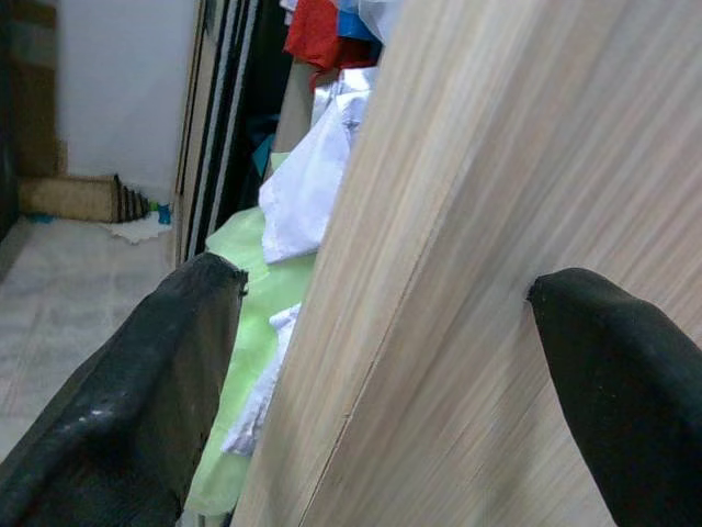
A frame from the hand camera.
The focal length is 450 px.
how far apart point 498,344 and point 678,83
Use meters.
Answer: About 0.062 meters, straight-line.
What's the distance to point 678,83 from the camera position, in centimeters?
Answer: It's about 8.2 centimeters away.
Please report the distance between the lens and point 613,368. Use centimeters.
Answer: 7.1 centimeters or so.
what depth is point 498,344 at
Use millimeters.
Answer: 104 millimeters or so.
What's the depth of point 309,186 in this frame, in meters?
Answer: Estimated at 0.503 meters.
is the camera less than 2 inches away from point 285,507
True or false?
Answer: False
